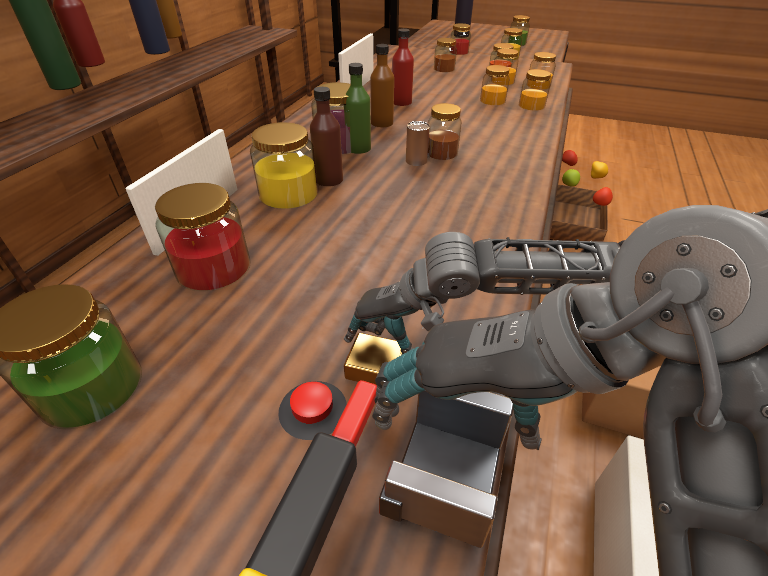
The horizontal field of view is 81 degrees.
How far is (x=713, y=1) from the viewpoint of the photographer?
311.9 centimetres

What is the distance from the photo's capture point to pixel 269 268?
3.270ft

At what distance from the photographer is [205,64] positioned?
194.6cm

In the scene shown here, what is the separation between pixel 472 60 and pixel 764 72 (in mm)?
2598

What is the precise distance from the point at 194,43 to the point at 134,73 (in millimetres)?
1167

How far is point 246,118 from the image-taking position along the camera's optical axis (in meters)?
3.47

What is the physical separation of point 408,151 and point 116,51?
1.94 m

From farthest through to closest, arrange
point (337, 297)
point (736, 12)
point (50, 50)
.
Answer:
point (736, 12)
point (50, 50)
point (337, 297)

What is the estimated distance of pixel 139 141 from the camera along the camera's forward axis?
259.5 centimetres

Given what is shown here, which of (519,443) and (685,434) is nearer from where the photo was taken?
(685,434)

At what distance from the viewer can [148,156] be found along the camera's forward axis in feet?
8.79

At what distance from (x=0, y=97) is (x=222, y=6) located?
1594mm

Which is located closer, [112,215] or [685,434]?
[685,434]

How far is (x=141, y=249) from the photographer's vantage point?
1046 millimetres

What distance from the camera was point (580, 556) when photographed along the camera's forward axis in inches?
52.06

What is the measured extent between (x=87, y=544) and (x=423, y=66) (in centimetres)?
212.2

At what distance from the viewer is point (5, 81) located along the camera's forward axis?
1.89 meters

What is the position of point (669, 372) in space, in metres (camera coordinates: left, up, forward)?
(-0.132, -0.039, 0.209)

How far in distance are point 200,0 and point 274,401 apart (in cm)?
297.4

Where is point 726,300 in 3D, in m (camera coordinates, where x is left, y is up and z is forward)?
(-0.141, -0.005, 0.186)

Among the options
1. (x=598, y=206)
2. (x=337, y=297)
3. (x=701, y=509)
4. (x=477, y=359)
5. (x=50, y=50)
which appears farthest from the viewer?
(x=598, y=206)

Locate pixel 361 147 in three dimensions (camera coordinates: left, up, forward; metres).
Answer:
(0.070, 0.438, 1.410)

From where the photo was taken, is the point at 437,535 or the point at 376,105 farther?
the point at 376,105
